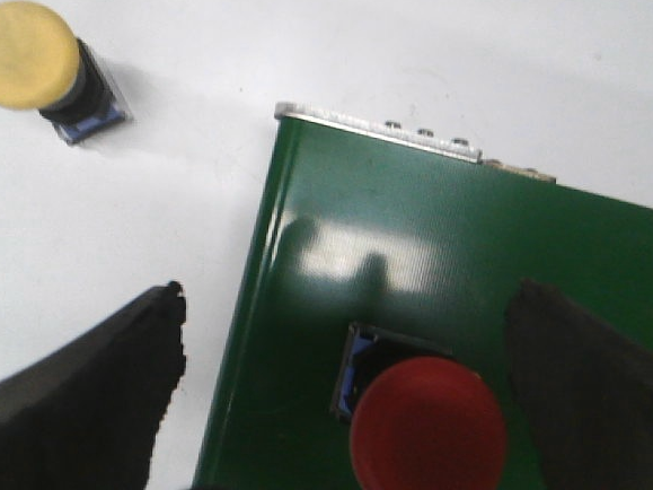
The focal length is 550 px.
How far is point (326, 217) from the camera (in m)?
0.21
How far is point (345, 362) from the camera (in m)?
0.20
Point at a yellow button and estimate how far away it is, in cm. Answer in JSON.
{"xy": [34, 55], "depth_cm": 19.6}
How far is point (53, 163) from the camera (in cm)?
26.6
